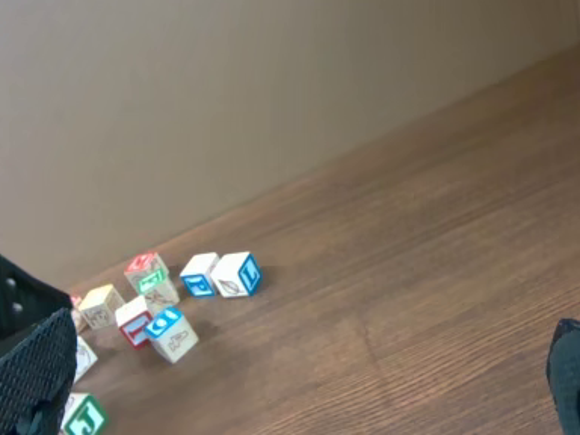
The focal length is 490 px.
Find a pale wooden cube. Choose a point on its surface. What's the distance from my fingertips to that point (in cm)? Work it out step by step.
Where the fingertips would meet: at (311, 341), depth ≈ 9.5 cm
Pale wooden cube: at (171, 334), depth ≈ 41.0 cm
Forward = object depth − fingertip depth = 41.0 − 9.5 = 31.5 cm
Right of the fingertips ≈ -11.8 cm
Down from the fingertips ≈ 11.0 cm
Straight-line distance = √(forward² + right² + down²) = √(31.5² + (-11.8)² + 11.0²) = 35.4 cm
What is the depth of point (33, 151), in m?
0.572
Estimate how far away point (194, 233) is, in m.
0.626
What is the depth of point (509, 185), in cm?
45.4
